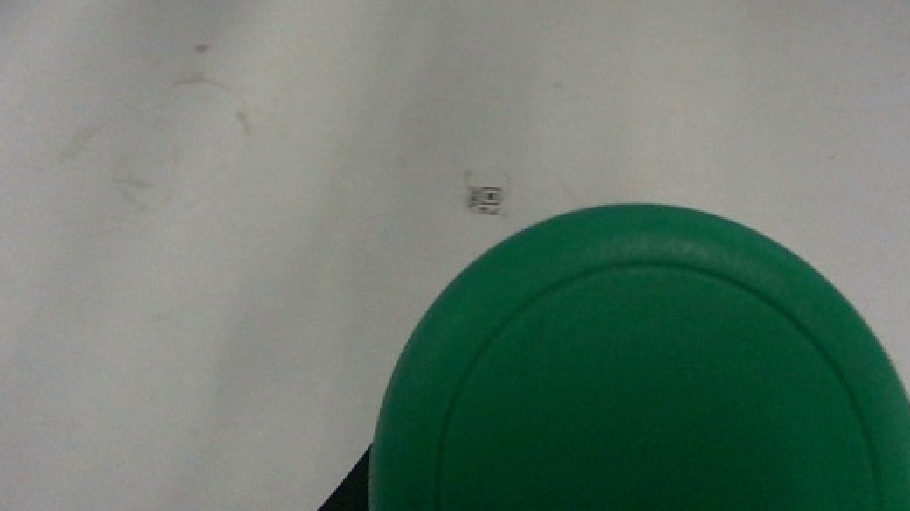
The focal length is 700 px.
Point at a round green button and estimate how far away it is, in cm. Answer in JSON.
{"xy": [639, 385], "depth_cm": 6.6}
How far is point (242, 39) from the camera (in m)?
0.323
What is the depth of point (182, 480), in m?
0.217
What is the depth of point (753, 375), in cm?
6.6
